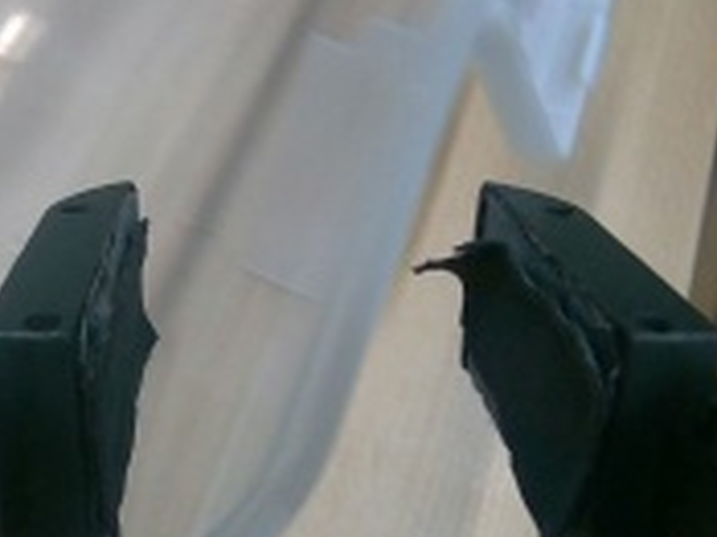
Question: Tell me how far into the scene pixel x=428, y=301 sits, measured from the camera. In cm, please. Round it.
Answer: 24 centimetres.

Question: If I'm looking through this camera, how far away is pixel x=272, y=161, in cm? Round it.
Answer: The camera is 24 centimetres from pixel x=272, y=161.

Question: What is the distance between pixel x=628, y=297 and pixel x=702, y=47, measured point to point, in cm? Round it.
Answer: Around 24 centimetres, point to point.

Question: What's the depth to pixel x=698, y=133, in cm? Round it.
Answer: That's 28 centimetres.

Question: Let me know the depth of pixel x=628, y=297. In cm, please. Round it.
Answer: Close to 9 centimetres.

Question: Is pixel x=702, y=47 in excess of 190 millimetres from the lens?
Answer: Yes.

